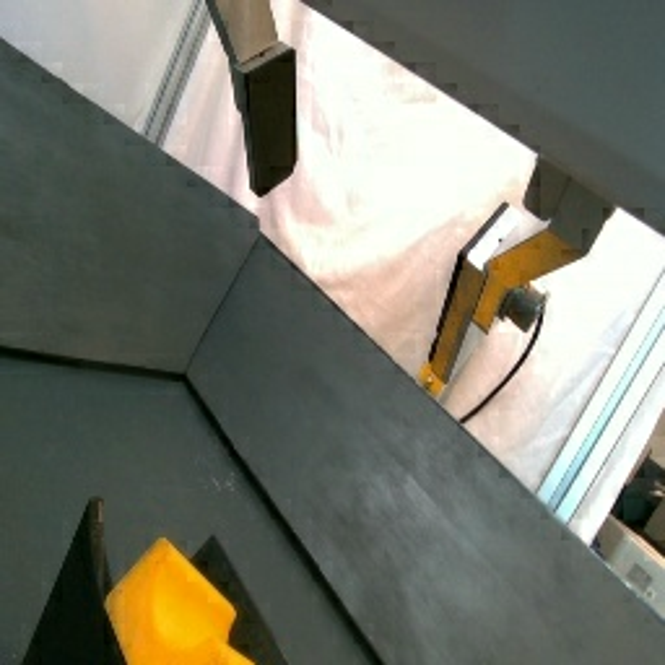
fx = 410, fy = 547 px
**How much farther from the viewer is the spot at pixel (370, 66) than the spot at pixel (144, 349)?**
Looks like 263 millimeters.

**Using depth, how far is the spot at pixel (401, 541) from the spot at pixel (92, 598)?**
My estimate is 279 millimeters.

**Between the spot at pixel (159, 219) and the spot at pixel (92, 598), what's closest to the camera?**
That's the spot at pixel (92, 598).

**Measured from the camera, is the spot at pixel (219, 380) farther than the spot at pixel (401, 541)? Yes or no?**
yes

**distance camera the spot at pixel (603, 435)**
Looks like 441 millimeters.

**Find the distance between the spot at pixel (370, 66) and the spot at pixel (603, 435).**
Close to 554 millimeters.

